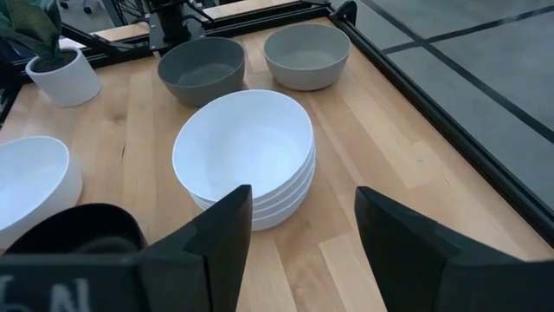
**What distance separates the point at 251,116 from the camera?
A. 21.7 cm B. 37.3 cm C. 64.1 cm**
B

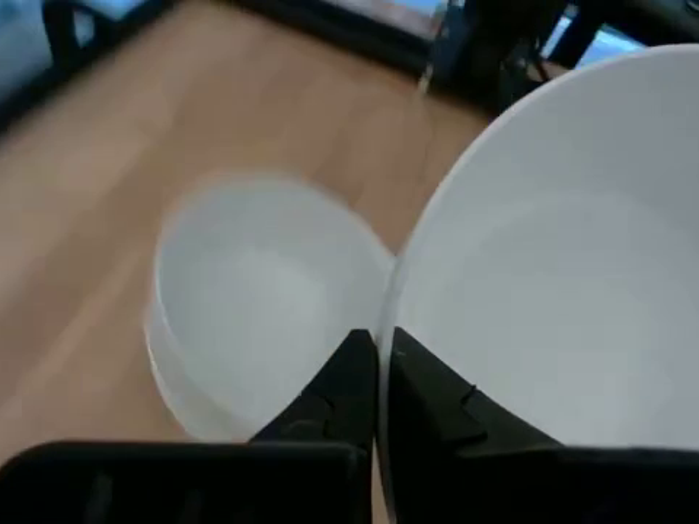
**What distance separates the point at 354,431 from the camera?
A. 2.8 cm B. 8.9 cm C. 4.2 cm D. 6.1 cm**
D

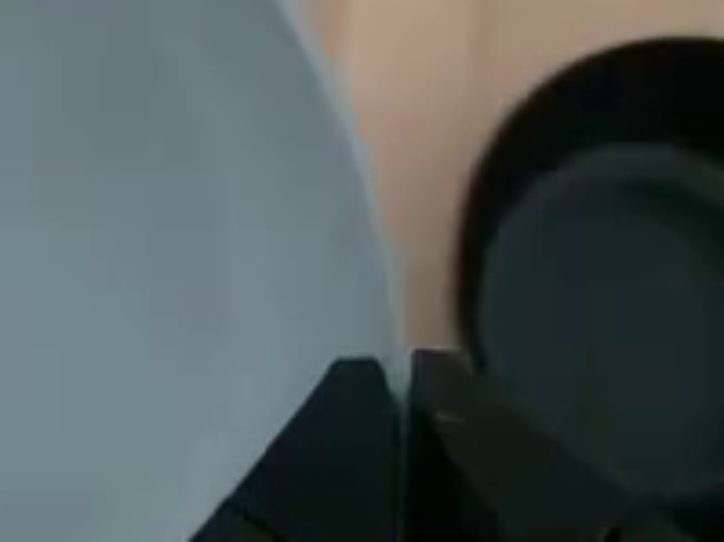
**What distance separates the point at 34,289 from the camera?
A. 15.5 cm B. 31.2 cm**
A

